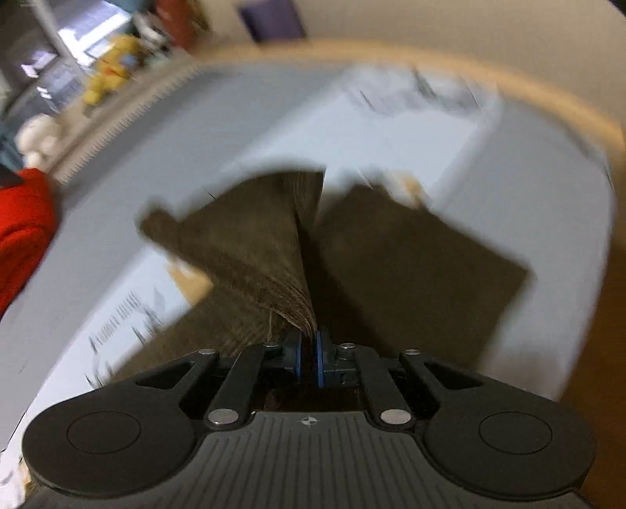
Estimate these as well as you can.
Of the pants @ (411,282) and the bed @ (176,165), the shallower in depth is the pants.
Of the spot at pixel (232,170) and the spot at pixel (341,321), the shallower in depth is the spot at pixel (341,321).
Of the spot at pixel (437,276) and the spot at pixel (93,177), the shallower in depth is the spot at pixel (437,276).
